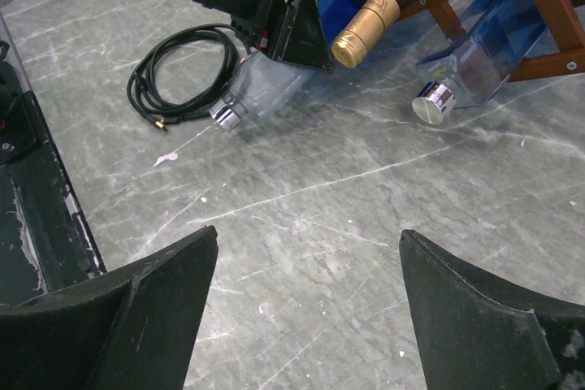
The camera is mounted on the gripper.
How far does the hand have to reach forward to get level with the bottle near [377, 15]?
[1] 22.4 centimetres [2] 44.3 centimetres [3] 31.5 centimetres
[1]
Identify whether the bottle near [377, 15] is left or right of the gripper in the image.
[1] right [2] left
[1]
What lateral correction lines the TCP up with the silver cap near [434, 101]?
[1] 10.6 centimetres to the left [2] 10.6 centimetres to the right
[2]
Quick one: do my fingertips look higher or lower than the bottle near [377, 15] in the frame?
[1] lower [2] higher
[1]
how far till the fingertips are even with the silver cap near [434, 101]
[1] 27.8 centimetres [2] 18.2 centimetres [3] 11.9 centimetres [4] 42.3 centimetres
[2]
